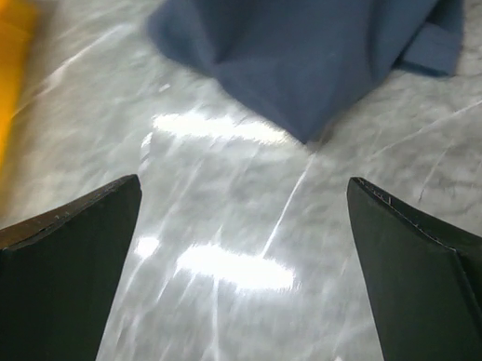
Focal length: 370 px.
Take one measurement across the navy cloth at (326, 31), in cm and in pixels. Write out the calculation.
Actual size ≈ 22.2 cm
Edge pixels: (149, 31), (461, 31)
Size in pixels = 461 - 149 = 312 px
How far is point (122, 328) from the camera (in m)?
0.294
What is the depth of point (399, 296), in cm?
9.7
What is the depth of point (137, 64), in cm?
32.3
